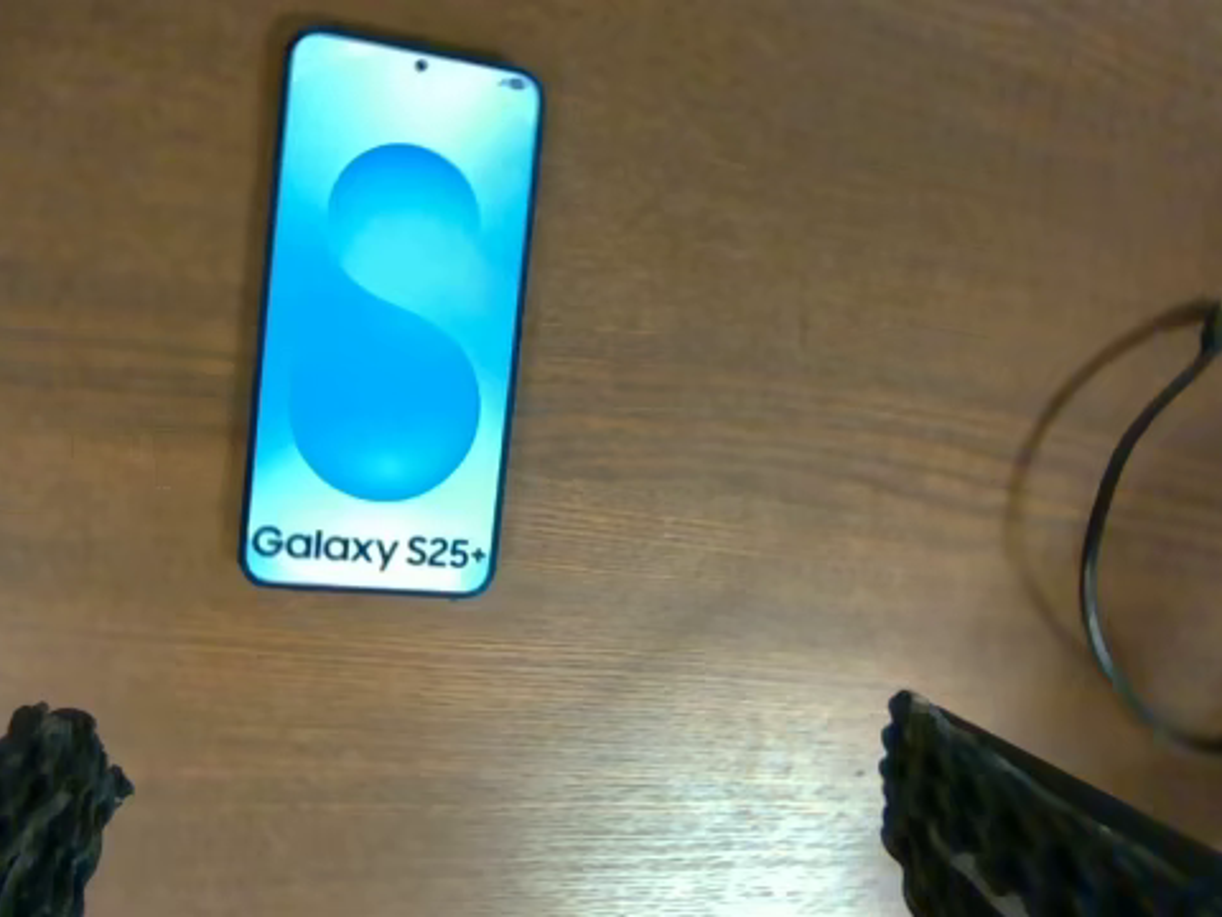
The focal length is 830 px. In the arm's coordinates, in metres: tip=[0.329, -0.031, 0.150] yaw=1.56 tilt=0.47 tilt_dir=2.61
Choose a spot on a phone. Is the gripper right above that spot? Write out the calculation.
Phone: at (408, 149)
Spot straight below the gripper: (370, 544)
Offset right in the image ≈ 0.011 m
Offset up in the image ≈ 0.117 m
Image right, in the arm's axes = (cos(yaw), sin(yaw)) = (cos(1.56), sin(1.56)) = (0.011, 1.000)
Image up, in the arm's axes = (-sin(yaw), cos(yaw)) = (-1.000, 0.011)
Move = offset right × image right + offset up × image up = 0.011 × (0.011, 1.000) + 0.117 × (-1.000, 0.011) = (-0.117, 0.012) m
Goal = tip + move = (0.329, -0.031) + (-0.117, 0.012) = (0.212, -0.019) m
Distance to move = √((-0.117)² + 0.012²) = 0.118 m
Lined up (within 0.02 m)? 0.118 ≥ 0.02, so no
